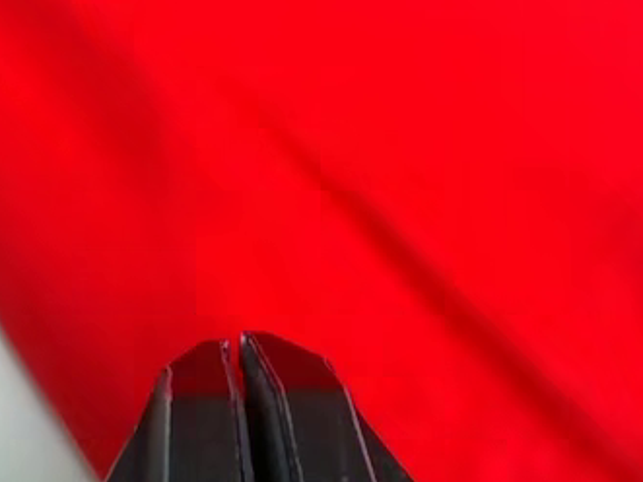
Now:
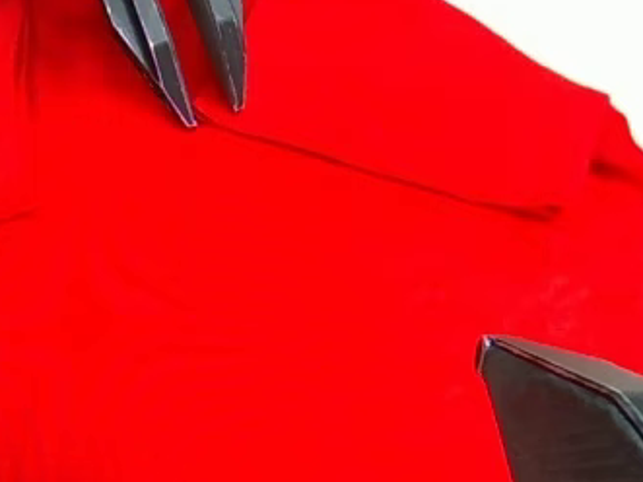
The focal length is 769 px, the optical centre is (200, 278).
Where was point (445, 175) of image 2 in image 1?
out of view
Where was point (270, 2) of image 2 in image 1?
out of view
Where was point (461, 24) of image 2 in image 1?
out of view
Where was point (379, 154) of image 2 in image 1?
out of view
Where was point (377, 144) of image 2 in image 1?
out of view
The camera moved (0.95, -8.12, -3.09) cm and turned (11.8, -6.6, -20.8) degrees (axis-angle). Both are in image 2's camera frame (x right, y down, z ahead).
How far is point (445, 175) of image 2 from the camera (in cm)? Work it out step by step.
Same point in image 1: out of view, so can't triangulate
Depth ≈ 24.9 cm
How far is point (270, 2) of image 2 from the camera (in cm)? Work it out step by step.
Same point in image 1: out of view, so can't triangulate
Depth ≈ 28.0 cm
